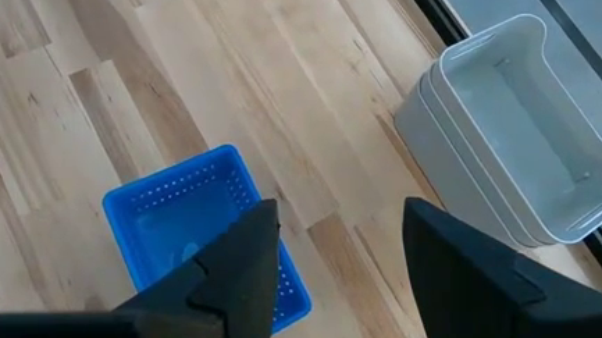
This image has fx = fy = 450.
Could you check which is nearer to the camera, the spot at [195, 45] or the spot at [456, 157]?

spot at [456, 157]

Could you check if the spot at [202, 137] is closer to the camera than 20 centimeters?

No

between the spot at [508, 71] and the spot at [548, 4] which is further from camera

spot at [548, 4]

What is the distance between the camera and the spot at [270, 61]? Answer in cm. Leave out the unit.

49.9

In this picture, how far from the camera is the spot at [42, 32]? Answer in cm. Leave out the unit.

45.5

